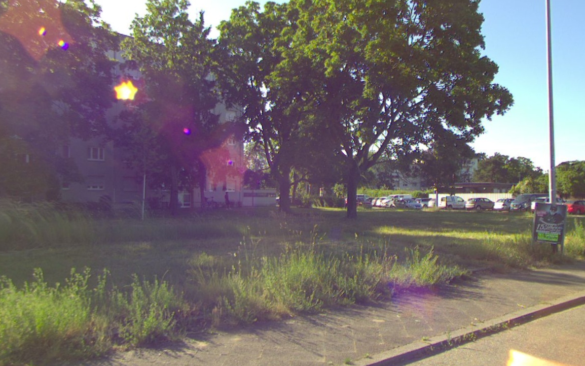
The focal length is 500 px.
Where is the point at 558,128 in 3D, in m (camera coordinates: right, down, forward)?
(6.06, -1.20, 11.70)

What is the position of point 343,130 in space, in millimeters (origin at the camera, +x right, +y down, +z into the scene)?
(2710, -2694, 26911)

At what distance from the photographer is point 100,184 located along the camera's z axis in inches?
1845

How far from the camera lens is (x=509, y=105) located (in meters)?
24.3

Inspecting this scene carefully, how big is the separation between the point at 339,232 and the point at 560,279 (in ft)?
27.2

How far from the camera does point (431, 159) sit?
28.5m

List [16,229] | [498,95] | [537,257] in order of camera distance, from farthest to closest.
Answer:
[498,95], [16,229], [537,257]

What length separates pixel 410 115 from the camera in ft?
86.9

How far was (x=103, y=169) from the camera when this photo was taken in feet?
154

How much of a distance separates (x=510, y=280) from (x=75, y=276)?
7.11 meters

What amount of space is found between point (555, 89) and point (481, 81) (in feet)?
41.6

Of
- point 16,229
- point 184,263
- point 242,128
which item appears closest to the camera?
point 184,263

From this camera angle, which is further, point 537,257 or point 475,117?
point 475,117

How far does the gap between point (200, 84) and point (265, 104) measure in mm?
5686

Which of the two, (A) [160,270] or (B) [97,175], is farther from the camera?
(B) [97,175]

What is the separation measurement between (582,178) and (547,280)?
2110 inches

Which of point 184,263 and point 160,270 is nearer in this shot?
point 160,270

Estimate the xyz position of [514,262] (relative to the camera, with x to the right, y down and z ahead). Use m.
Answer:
(4.49, 1.54, 10.34)

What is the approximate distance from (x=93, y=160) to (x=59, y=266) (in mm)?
40589

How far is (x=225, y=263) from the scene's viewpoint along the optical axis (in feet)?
28.7

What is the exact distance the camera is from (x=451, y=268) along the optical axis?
8.73 meters

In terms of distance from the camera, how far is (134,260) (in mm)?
9150

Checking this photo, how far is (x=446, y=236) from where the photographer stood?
15.7 meters
